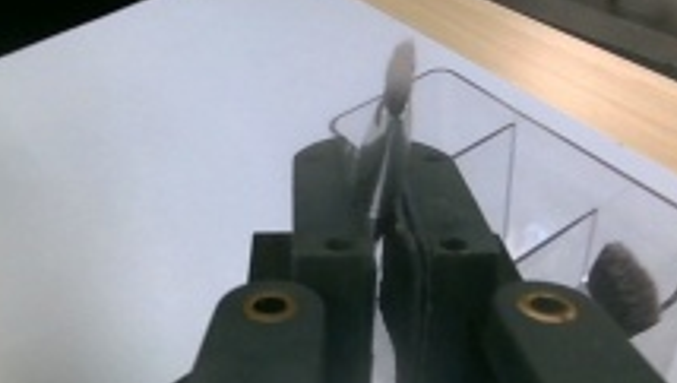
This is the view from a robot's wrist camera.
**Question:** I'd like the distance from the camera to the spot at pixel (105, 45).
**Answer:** Roughly 54 cm from the viewpoint.

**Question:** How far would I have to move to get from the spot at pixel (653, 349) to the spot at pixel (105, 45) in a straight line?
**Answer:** Best guess: 45 cm.

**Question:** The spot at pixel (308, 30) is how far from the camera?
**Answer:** 52 cm from the camera.

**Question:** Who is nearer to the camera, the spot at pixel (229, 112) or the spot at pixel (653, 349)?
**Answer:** I'd say the spot at pixel (653, 349).

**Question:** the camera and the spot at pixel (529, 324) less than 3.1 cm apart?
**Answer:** no

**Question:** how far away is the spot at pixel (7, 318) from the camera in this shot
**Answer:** Close to 34 cm.

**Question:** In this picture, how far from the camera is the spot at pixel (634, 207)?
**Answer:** Depth: 23 cm.

